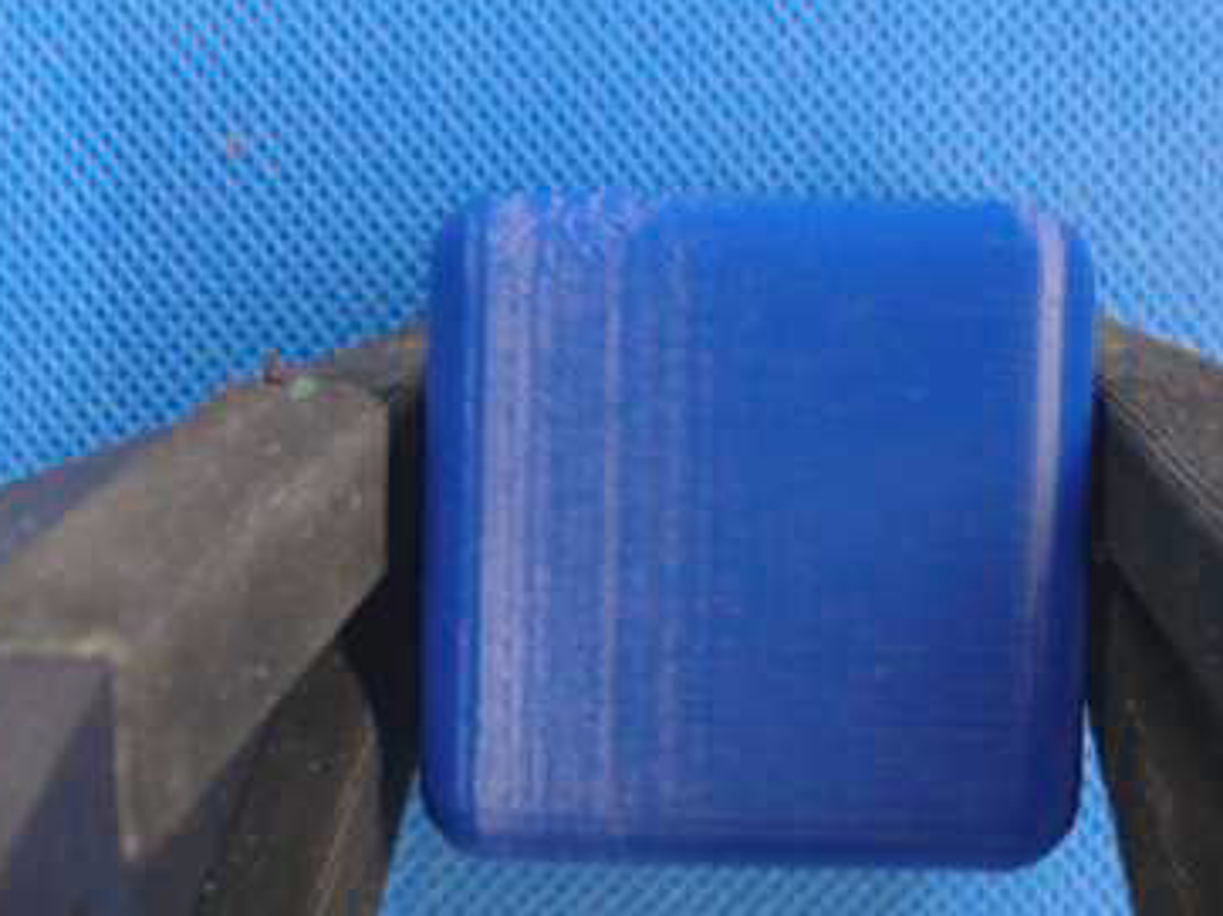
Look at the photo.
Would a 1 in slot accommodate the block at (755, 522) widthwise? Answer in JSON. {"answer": false}
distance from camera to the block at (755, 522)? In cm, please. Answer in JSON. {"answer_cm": 13.2}
